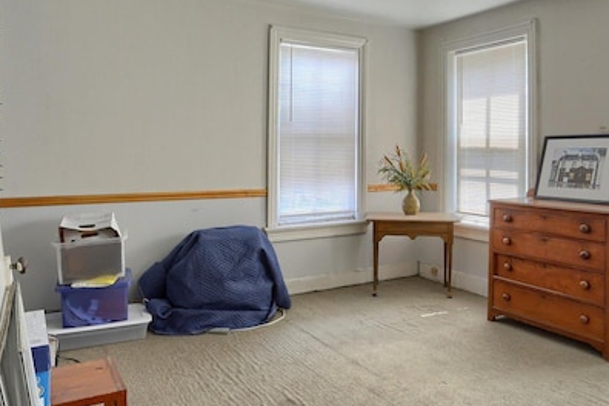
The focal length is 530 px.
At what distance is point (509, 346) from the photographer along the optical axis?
3.30m

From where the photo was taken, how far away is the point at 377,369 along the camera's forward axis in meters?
3.02

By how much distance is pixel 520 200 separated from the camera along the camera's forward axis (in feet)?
12.0

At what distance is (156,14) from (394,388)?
3003 millimetres

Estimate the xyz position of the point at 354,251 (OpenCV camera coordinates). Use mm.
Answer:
(465, 433, 4861)

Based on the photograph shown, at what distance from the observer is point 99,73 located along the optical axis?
3724mm

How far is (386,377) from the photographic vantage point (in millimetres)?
2917

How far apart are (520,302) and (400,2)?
2.43 m

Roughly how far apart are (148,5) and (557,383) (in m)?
3.59

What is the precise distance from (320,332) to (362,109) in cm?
211

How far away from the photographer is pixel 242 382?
290 cm

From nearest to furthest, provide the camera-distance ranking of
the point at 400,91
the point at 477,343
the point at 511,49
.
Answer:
the point at 477,343 → the point at 511,49 → the point at 400,91

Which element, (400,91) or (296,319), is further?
(400,91)

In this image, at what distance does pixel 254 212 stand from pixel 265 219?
0.35 ft

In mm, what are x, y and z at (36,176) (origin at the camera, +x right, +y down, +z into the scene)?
(-1754, -188, 3599)

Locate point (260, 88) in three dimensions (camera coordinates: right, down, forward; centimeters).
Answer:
(-35, -94, 428)

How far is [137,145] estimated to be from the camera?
3.89m

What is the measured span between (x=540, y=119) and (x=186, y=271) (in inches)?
111

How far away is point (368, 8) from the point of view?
4.27m

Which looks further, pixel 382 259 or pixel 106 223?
pixel 382 259

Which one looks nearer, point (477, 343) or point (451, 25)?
point (477, 343)

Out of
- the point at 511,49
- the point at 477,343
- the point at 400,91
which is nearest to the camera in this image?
the point at 477,343

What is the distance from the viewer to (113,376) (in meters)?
2.25
